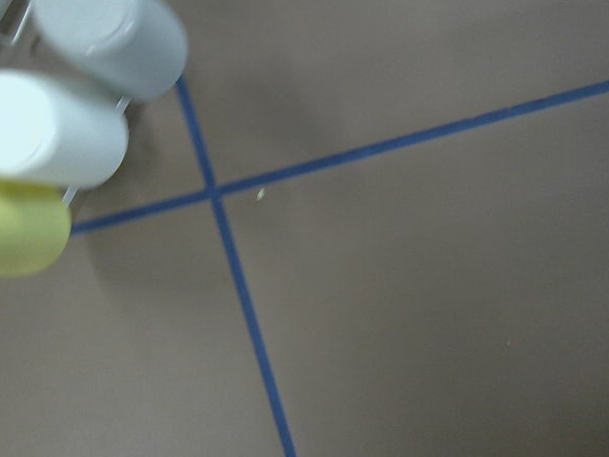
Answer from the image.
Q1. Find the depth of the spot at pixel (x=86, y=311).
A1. approx. 0.414 metres

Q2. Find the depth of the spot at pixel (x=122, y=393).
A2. approx. 0.417 metres

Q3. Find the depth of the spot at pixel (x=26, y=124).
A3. approx. 0.264 metres

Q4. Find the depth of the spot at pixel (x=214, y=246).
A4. approx. 0.414 metres

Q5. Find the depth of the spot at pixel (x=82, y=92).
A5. approx. 0.300 metres

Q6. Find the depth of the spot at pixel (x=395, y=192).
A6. approx. 0.416 metres

